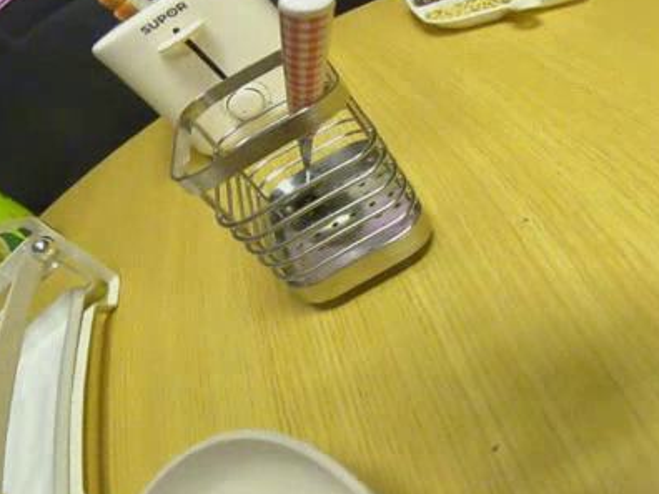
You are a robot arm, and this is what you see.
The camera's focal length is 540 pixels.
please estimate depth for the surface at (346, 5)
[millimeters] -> 683 millimeters
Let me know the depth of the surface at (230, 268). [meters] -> 0.316 meters
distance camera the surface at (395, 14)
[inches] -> 20.2 inches
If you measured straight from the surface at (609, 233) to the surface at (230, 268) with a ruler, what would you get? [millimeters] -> 205 millimeters
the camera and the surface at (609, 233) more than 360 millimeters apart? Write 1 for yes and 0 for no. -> 0
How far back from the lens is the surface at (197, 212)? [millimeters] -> 392 millimeters
